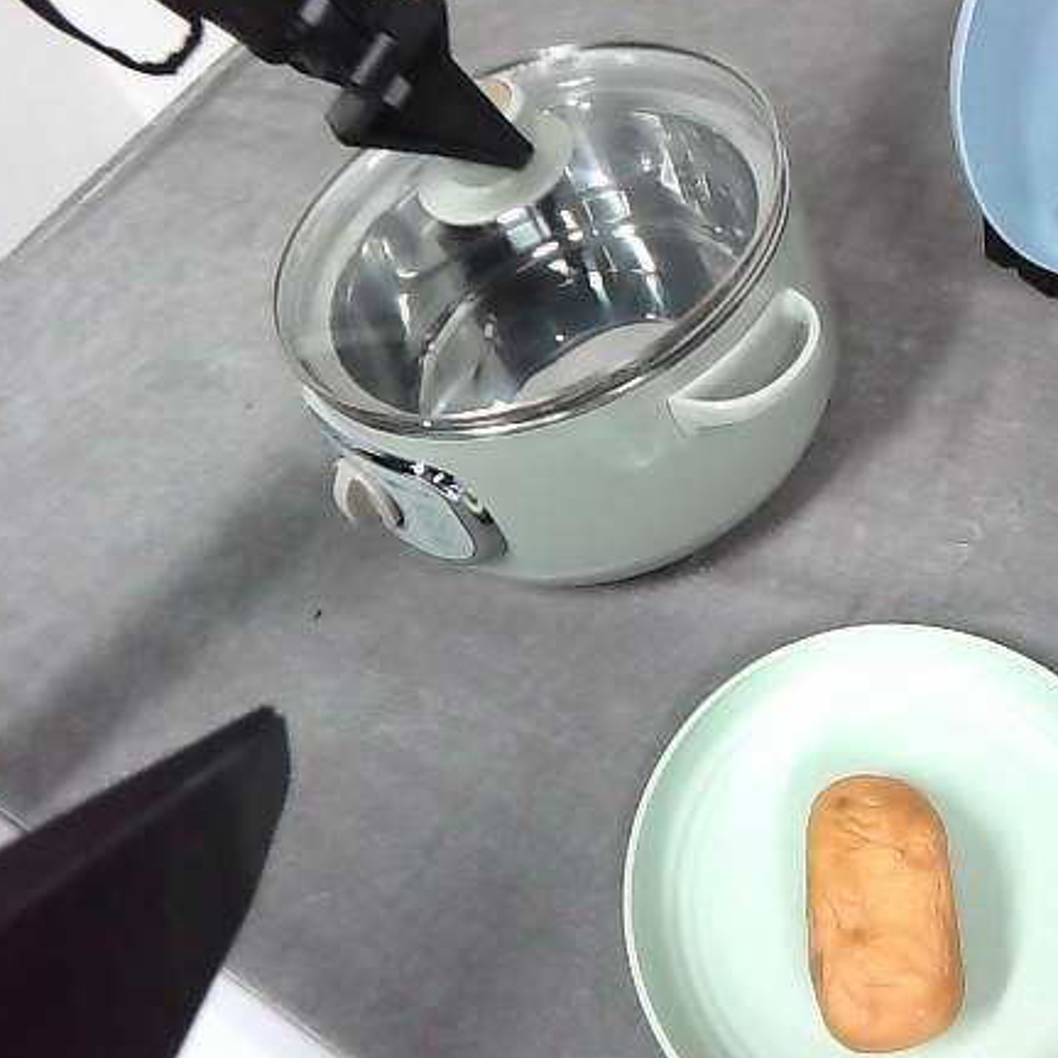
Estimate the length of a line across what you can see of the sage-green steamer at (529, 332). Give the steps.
True span: about 22.5 cm
Edge pixels: (307, 407), (804, 241)
Span in pixels = sqrt((804 - 307)^2 + (407 - 241)^2) = 524 px
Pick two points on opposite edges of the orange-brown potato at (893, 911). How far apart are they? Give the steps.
True span: about 5.0 cm
Edge pixels: (809, 916), (956, 909)
Span in pixels = sqrt((956 - 809)^2 + (916 - 909)^2) = 147 px
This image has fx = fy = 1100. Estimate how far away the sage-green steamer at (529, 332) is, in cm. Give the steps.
Depth = focal length * true span / span in pixels = 1100 * 22.5 / 524 = 47.2 cm
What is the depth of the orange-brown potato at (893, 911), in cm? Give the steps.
Depth = focal length * true span / span in pixels = 1100 * 5.0 / 147 = 37.4 cm
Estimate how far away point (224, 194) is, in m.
0.827
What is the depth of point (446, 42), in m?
0.430
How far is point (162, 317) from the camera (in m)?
0.754
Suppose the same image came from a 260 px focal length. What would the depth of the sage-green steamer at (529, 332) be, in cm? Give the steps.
Depth = focal length * true span / span in pixels = 260 * 22.5 / 524 = 11.2 cm
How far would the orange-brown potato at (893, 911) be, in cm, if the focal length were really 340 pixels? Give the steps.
Depth = focal length * true span / span in pixels = 340 * 5.0 / 147 = 11.6 cm
